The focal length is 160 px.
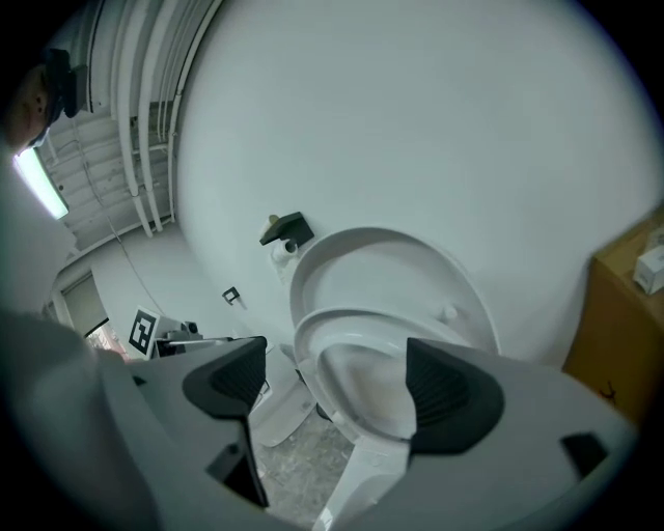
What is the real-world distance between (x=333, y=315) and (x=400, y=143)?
1.205 feet

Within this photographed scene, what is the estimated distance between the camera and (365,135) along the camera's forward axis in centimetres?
30.0

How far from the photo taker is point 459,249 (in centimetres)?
30.3

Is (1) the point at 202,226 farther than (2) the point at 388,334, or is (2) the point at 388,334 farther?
(1) the point at 202,226

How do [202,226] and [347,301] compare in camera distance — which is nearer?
[347,301]

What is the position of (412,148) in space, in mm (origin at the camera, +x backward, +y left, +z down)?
(-267, -171, -244)

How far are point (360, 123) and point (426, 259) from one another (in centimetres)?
34.5

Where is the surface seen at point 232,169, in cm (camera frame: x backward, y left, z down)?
(-59.3, 45.8, -43.8)

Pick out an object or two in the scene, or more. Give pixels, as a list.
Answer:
- seat ring (342, 320)

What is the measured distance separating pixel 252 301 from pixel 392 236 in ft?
3.933

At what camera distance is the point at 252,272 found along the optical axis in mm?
886

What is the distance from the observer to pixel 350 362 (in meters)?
0.310

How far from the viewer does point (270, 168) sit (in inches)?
19.07

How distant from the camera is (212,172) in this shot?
0.706 m

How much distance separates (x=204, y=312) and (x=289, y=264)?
219.0 cm

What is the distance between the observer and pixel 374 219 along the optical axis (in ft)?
1.264

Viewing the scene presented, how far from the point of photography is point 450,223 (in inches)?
11.53

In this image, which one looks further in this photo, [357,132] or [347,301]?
[357,132]
